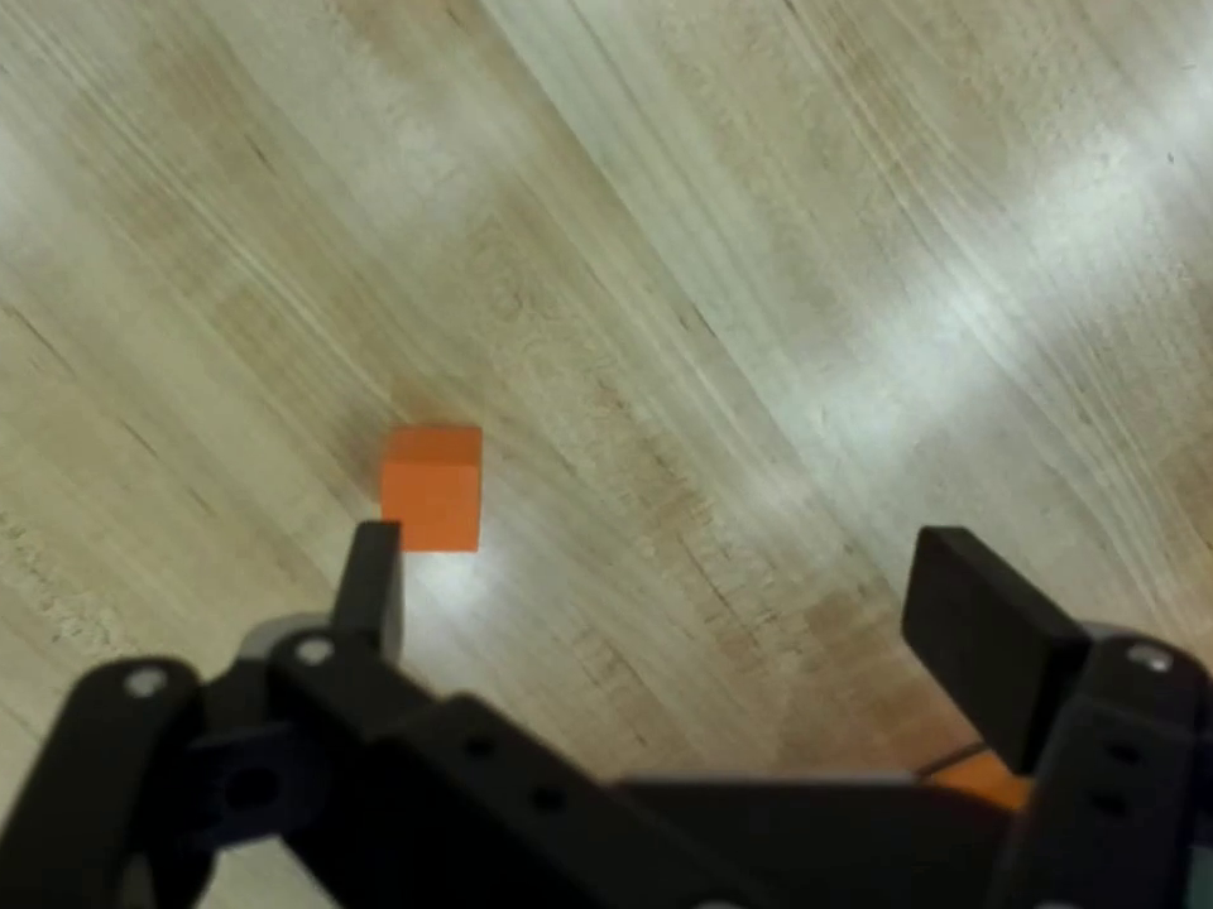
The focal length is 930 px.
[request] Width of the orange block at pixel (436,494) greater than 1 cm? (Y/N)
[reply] Y
